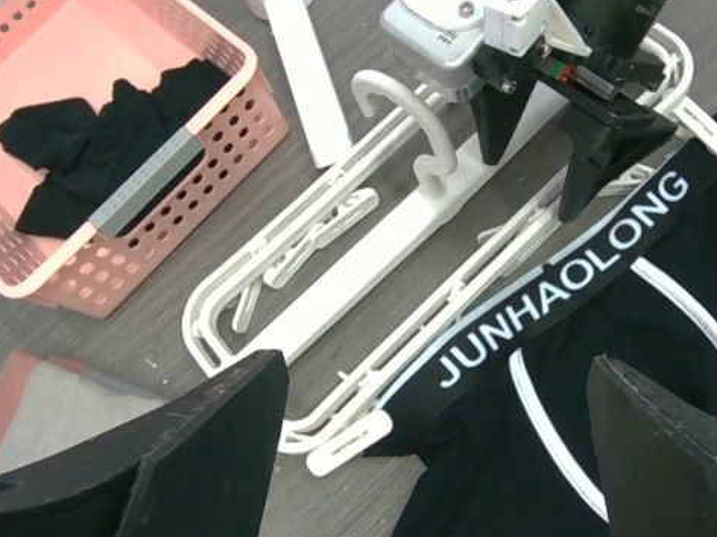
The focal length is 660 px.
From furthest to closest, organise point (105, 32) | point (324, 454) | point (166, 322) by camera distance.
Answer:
point (105, 32) > point (166, 322) > point (324, 454)

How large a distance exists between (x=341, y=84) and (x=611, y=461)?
419 millimetres

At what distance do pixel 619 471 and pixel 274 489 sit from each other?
1.038 feet

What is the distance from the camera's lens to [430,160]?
36.4 centimetres

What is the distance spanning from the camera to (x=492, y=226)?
1.377ft

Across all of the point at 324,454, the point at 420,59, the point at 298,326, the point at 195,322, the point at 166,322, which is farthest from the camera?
the point at 166,322

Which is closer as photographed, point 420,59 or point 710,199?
point 420,59

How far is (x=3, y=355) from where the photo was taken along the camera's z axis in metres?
0.494

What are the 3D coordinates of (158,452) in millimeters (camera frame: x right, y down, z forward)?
(-26, 24, 89)

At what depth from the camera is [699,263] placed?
364mm

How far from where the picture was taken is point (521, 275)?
0.403 m

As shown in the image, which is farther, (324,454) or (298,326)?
(298,326)

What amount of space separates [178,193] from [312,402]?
0.530ft

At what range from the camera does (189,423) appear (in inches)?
3.96

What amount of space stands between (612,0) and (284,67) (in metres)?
0.297

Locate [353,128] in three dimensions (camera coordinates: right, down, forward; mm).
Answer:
(-2, -101, 479)

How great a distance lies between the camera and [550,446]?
0.357 m

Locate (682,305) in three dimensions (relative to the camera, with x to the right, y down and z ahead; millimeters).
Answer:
(187, 21, 357)

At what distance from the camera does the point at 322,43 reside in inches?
20.28

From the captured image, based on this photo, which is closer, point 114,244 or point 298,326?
point 298,326

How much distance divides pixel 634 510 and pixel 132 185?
36.1cm

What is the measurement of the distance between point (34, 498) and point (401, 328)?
1.048ft

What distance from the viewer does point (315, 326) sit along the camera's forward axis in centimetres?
40.4
